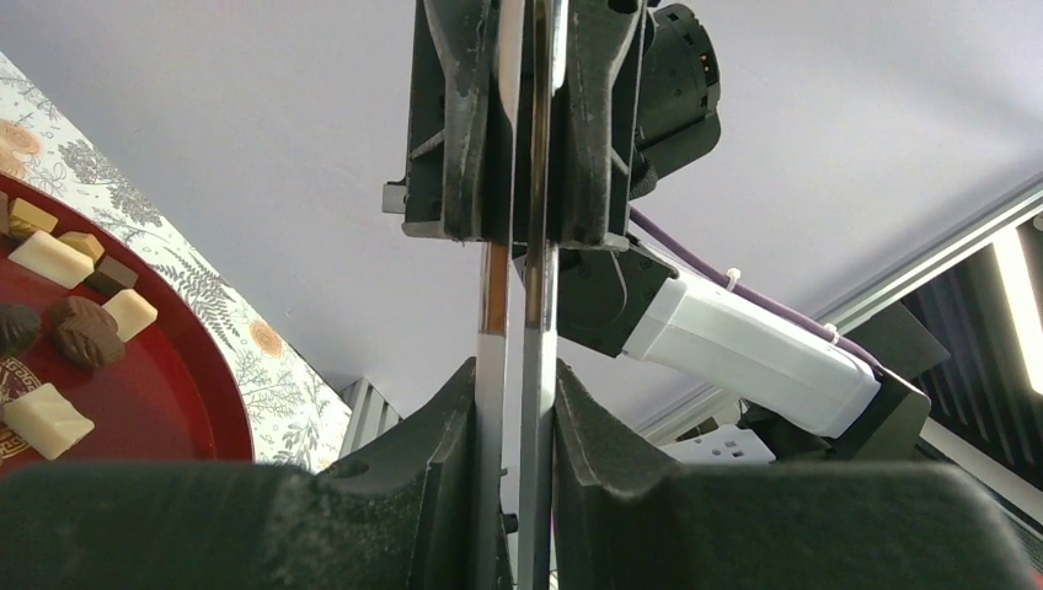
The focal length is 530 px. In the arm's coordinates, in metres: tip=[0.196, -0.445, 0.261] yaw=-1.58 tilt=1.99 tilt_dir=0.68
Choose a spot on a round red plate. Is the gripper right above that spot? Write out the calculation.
Round red plate: pixel (161, 402)
Where the gripper would land: below the picture
Error right in the picture ≈ -0.085 m
Error up in the picture ≈ 0.206 m
Picture right, in the arm's axes = (cos(yaw), sin(yaw)) = (cos(-1.58), sin(-1.58)) = (-0.009, -1.000)
Picture up, in the arm's axes = (-sin(yaw), cos(yaw)) = (1.000, -0.009)
Move = error right × picture right + error up × picture up = -0.085 × (-0.009, -1.000) + 0.206 × (1.000, -0.009) = (0.207, 0.083) m
Goal = tip + move = (0.196, -0.445) + (0.207, 0.083) = (0.403, -0.362) m
Length of the move = √(0.207² + 0.083²) = 0.223 m
Lined up (within 0.02 m)? 0.223 ≥ 0.02, so no
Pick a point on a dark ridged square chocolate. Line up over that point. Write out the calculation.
Dark ridged square chocolate: pixel (113, 277)
Where the gripper would land: below the picture
Error right in the picture ≈ -0.175 m
Error up in the picture ≈ 0.215 m
Picture right, in the arm's axes = (cos(yaw), sin(yaw)) = (cos(-1.58), sin(-1.58)) = (-0.009, -1.000)
Picture up, in the arm's axes = (-sin(yaw), cos(yaw)) = (1.000, -0.009)
Move = error right × picture right + error up × picture up = -0.175 × (-0.009, -1.000) + 0.215 × (1.000, -0.009) = (0.217, 0.173) m
Goal = tip + move = (0.196, -0.445) + (0.217, 0.173) = (0.413, -0.272) m
Length of the move = √(0.217² + 0.173²) = 0.278 m
Lined up to begin with (within 0.02 m)? 0.278 ≥ 0.02, so no
